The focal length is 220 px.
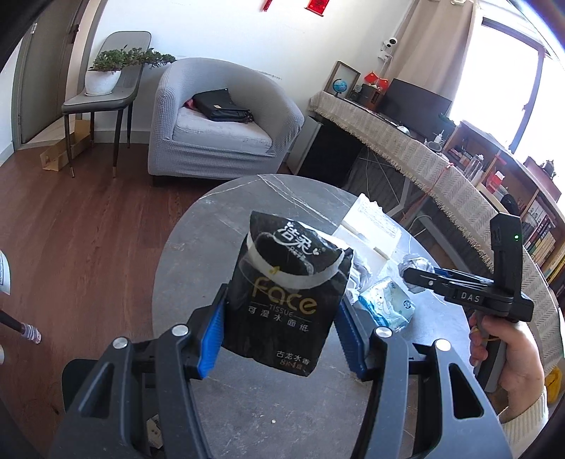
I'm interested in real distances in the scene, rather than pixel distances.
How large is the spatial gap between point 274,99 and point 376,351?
3.974 feet

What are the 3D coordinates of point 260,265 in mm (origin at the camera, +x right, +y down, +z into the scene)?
(-9, 14, 96)

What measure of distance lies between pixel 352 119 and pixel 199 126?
90.9 cm

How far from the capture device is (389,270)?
285 millimetres

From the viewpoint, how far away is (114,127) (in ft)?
3.432

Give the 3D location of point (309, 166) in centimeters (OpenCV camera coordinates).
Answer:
(21.8, -51.5, 159.3)

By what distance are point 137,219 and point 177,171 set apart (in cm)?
29.1

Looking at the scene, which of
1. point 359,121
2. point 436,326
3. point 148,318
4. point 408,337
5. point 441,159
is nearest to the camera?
point 408,337

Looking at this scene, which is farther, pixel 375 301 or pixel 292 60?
pixel 292 60

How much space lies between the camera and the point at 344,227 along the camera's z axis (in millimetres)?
243

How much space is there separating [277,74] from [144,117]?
973 mm

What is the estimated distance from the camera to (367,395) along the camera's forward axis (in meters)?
0.137

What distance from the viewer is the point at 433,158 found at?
2.449 feet

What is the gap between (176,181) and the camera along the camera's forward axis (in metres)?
1.083

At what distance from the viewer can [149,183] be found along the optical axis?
98.8 centimetres

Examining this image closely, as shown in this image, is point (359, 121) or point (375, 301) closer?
point (375, 301)

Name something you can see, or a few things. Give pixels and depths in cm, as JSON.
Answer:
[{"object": "black plastic tissue pack", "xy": [283, 300], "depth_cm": 9.7}]

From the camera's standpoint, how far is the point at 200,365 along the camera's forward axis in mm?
62
